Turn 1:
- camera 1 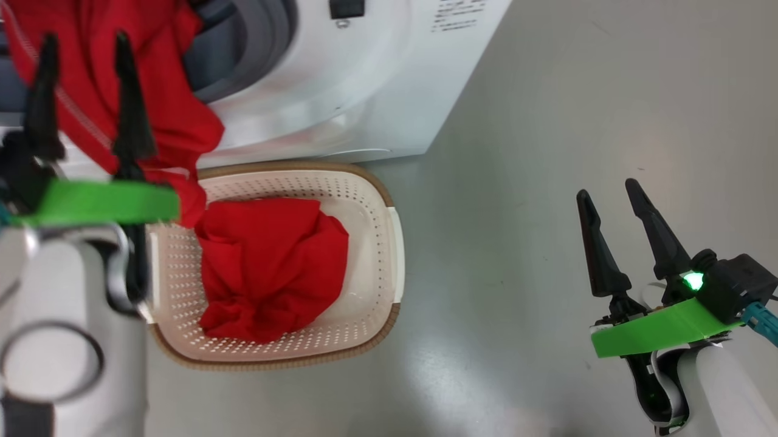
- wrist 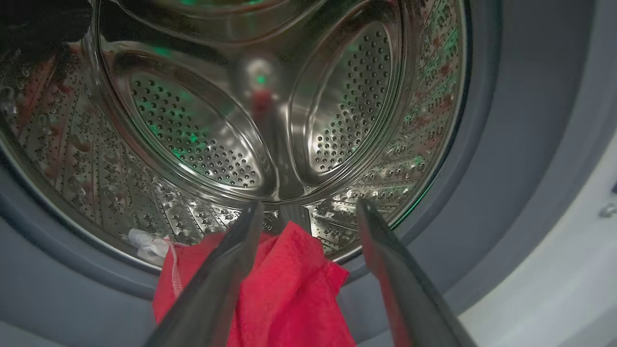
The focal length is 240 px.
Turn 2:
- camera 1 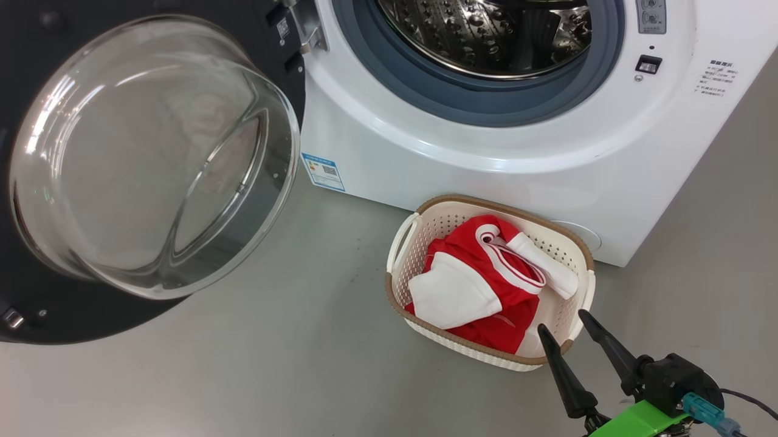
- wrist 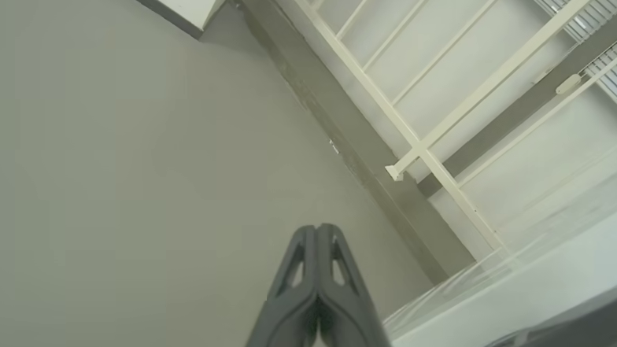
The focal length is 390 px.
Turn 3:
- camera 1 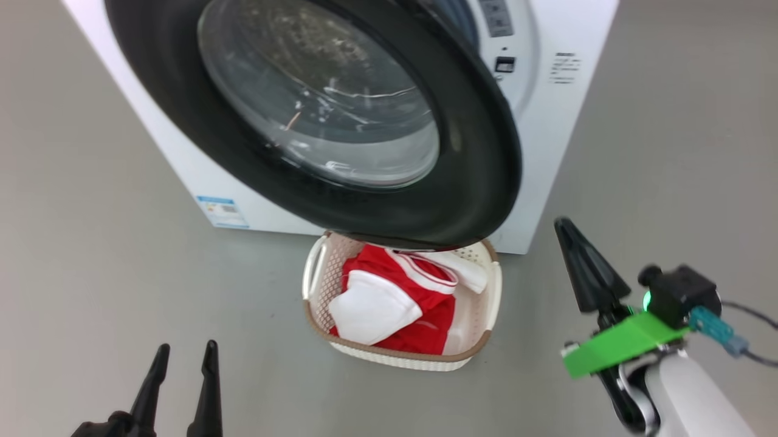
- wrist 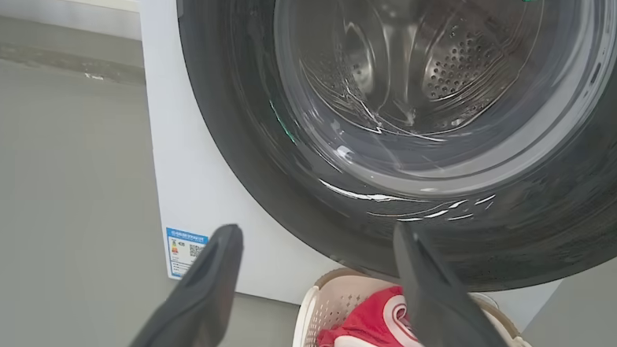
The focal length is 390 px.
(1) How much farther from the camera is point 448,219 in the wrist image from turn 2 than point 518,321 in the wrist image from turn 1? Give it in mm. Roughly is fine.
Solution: 1138mm
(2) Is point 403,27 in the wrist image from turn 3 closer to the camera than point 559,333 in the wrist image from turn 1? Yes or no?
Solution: no
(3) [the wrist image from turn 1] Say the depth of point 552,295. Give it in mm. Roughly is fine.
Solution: 117mm
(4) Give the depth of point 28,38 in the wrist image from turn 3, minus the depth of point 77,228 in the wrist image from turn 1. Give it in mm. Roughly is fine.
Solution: 946mm
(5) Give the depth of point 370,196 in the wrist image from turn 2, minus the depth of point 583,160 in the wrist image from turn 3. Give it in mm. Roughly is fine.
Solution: 921mm
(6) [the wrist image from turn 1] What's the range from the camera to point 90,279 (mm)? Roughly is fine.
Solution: 187mm
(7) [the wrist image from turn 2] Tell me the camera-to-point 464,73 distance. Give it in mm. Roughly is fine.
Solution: 1136mm
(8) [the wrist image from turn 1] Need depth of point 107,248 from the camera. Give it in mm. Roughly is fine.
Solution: 211mm
